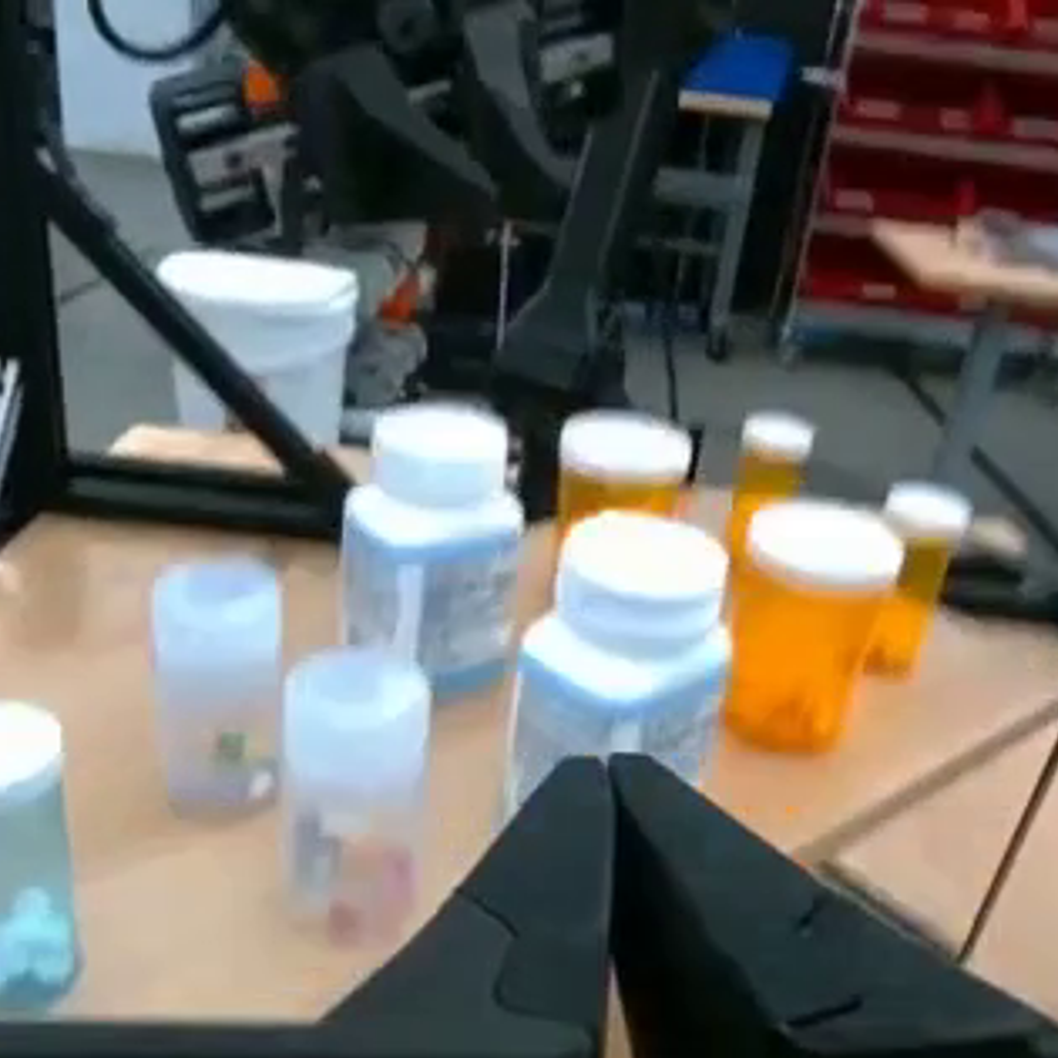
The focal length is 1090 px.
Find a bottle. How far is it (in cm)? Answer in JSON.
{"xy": [629, 649], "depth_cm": 24.3}
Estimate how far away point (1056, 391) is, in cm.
438.5
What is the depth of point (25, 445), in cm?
71.3
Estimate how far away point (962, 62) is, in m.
3.85
